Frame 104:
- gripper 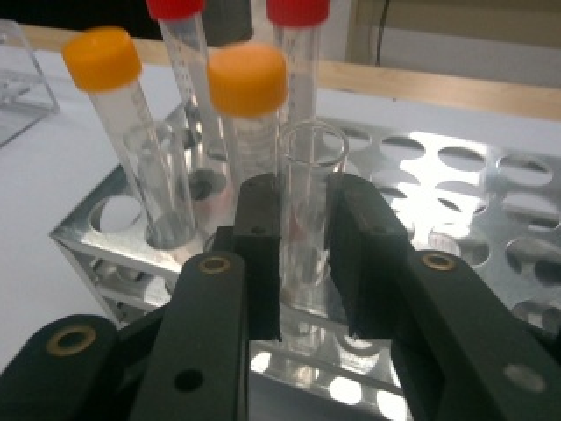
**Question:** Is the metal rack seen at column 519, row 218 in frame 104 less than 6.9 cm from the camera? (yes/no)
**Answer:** no

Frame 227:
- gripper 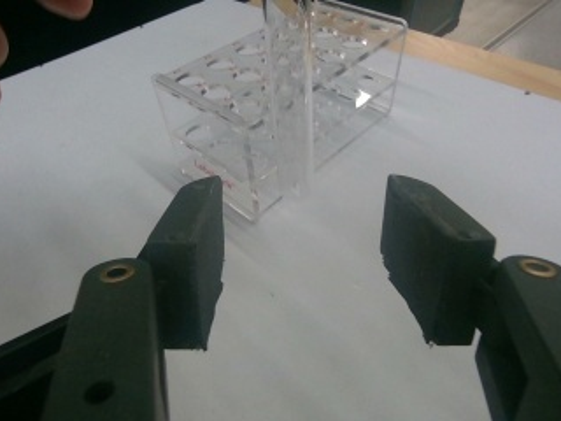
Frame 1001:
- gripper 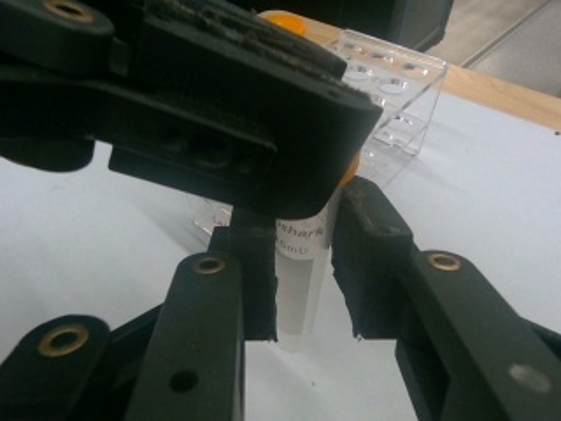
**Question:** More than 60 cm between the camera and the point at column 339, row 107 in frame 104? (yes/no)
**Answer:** no

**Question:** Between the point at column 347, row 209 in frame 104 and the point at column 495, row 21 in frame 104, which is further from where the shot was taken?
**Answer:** the point at column 495, row 21 in frame 104

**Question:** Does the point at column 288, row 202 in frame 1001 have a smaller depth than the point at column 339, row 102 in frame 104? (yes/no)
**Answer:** yes

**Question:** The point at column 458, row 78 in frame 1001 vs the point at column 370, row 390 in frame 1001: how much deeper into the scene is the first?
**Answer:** 23.7 cm

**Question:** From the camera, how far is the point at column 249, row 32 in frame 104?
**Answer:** 197.0 cm

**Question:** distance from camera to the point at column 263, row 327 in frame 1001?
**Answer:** 7.8 cm

